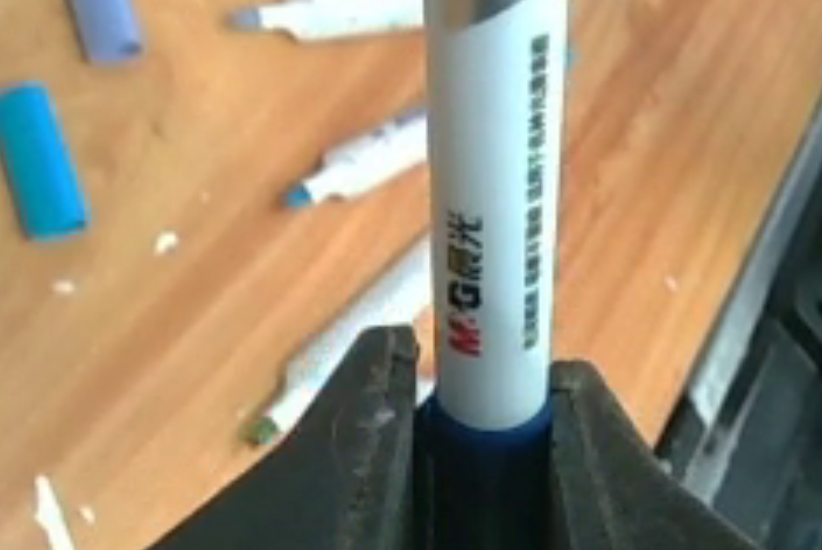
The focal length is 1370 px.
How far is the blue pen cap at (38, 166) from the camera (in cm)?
27.4
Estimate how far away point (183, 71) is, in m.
0.32
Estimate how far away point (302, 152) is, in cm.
33.0
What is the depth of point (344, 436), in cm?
11.1
